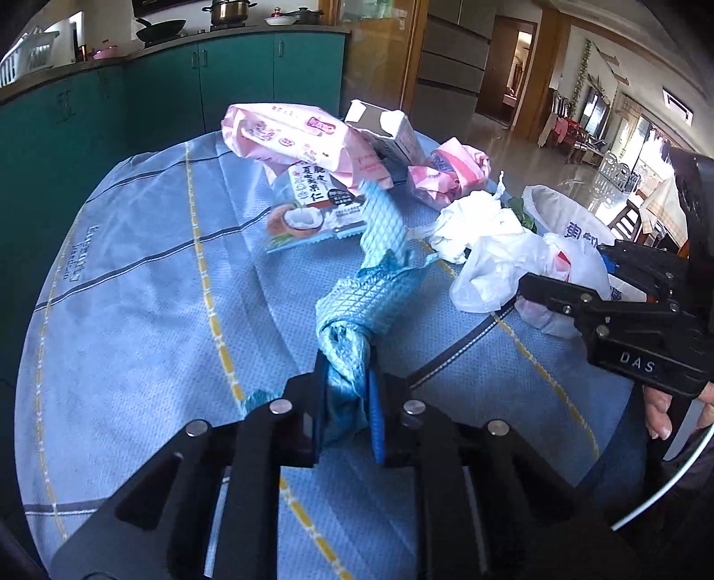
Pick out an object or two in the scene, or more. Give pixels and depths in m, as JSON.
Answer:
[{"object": "coconut snack wrapper", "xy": [308, 209], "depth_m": 0.173}, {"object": "blue tablecloth", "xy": [133, 290], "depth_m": 0.153}, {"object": "blue waffle cloth", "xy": [366, 290], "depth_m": 0.121}, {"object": "pink wipes pack", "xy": [294, 133], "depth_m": 0.175}]

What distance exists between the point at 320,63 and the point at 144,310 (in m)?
1.719

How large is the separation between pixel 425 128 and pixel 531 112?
281.8cm

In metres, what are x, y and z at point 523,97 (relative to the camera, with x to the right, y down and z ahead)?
(2.667, -2.851, 2.715)

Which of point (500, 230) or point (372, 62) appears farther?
point (372, 62)

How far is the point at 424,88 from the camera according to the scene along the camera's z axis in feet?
4.617

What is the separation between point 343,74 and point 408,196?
5.444ft

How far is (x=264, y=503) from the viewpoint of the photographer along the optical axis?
0.041m

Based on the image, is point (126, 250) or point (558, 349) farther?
point (126, 250)

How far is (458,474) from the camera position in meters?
0.048

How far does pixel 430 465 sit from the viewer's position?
0.052m

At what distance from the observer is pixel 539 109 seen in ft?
8.454

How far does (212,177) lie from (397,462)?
1.001 feet

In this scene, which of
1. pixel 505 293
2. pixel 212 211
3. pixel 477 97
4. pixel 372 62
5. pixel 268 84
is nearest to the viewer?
pixel 505 293

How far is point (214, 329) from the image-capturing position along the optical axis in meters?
0.141

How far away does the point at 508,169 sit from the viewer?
181.9 centimetres

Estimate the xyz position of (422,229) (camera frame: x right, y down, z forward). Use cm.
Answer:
(6.4, -4.8, 21.9)

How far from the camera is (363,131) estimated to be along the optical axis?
172 millimetres
